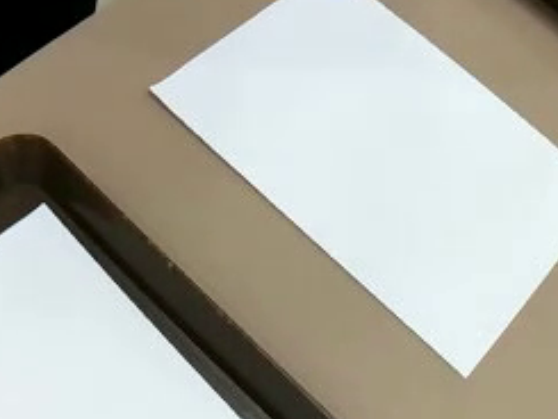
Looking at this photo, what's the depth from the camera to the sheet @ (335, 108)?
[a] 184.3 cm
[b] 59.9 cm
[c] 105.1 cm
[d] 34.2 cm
b

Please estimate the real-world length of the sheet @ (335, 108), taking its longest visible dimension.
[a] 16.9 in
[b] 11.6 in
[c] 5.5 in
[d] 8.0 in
b

